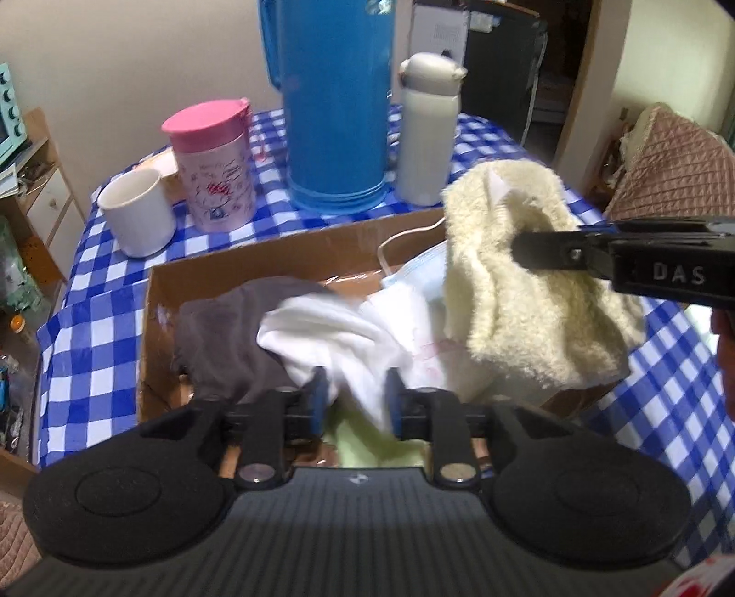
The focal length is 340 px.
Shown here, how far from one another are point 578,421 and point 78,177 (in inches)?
54.03

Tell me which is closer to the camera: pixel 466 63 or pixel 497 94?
pixel 466 63

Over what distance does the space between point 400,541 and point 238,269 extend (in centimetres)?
27.2

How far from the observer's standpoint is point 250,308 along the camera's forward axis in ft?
0.787

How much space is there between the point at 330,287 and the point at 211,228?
0.559ft

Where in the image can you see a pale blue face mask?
(422, 271)

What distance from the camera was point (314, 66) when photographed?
281mm

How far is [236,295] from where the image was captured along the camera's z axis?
9.95 inches

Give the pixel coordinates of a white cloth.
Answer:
(330, 335)

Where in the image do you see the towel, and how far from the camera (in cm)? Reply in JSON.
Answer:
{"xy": [528, 322], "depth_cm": 14.5}

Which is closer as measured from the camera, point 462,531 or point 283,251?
point 462,531

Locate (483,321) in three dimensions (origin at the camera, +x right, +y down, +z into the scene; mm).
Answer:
(60, 14, 154)

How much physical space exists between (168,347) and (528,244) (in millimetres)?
263

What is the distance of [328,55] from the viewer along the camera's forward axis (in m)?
0.270

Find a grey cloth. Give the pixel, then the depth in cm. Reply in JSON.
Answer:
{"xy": [220, 331], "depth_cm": 21.7}

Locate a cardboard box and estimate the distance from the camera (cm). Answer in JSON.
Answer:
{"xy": [275, 244], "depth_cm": 28.0}

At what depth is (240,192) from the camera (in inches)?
14.17

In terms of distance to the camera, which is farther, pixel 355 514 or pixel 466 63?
pixel 466 63

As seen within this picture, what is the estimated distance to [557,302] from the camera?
0.145m

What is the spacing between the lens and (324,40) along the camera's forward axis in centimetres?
25.8

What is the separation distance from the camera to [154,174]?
0.330 meters

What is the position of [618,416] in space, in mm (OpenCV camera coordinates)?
(242, 117, 234)
